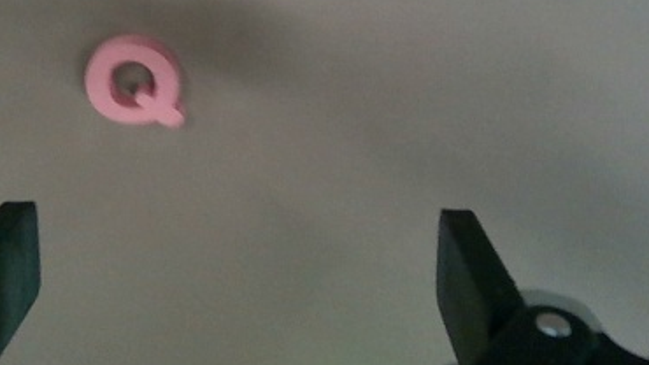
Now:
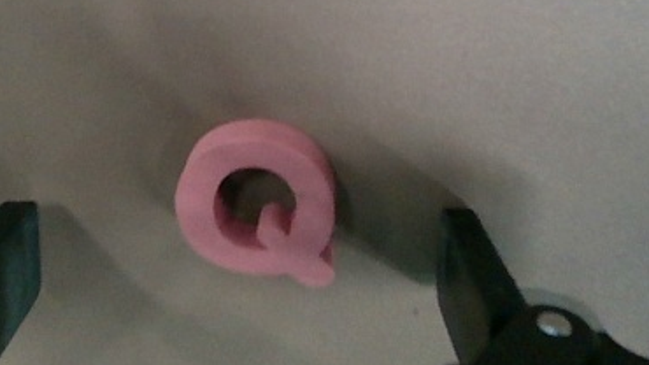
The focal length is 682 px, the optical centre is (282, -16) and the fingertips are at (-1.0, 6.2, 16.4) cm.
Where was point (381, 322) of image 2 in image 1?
[219, 143]
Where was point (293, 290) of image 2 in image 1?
[161, 128]
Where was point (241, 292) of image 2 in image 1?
[131, 132]
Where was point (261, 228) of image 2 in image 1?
[138, 96]
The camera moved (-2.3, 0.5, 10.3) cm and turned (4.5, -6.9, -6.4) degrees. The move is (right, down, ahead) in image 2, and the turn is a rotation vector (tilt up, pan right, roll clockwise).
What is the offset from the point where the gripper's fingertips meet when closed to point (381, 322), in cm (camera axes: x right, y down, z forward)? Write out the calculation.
Match in image 1: (219, 143)
Lens distortion: small
Corrected for the turn = (219, 143) rotated by (-4.5, 6.9, 6.4) degrees = (280, 196)
Shift in y = 196 - 322 = -126 px
Pixels from centre = 196 - (-16) = 212 px
Depth = (focal length × move down - pixels from centre × move ahead) / shift = (682 × 0.5 - 212 × 10.3) / (-126) = (341 - 2183.6) / (-126) = -1842.6 / (-126) = 14.6 cm
Right of the camera = (x - centre x) × depth / focal length = (381 - 282) × 14.6 / 682 = 2.1 cm
Down from the camera = (y - centre y) × depth / focal length = (322 - (-16)) × 14.6 / 682 = 7.2 cm
Offset = (right, down, depth) - fingertips = (2.1, 7.2, 14.6) - (-1.0, 6.2, 16.4) = (3.1, 1.0, -1.8) cm
Between the fingers? maybe
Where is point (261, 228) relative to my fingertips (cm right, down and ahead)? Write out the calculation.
Match in image 1: (138, 96)
Lens distortion: small
Corrected for the turn = (138, 96) rotated by (-4.5, 6.9, 6.4) degrees = (206, 137)
Shift in y = 137 - 228 = -91 px
Pixels from centre = 137 - (-16) = 153 px
Depth = (focal length × move down - pixels from centre × move ahead) / shift = (682 × 0.5 - 153 × 10.3) / (-91) = (341 - 1575.9) / (-91) = -1234.9 / (-91) = 13.6 cm
Right of the camera = (x - centre x) × depth / focal length = (261 - 282) × 13.6 / 682 = -0.4 cm
Down from the camera = (y - centre y) × depth / focal length = (228 - (-16)) × 13.6 / 682 = 4.9 cm
Offset = (right, down, depth) - fingertips = (-0.4, 4.9, 13.6) - (-1.0, 6.2, 16.4) = (0.6, -1.3, -2.8) cm
Between the fingers? maybe
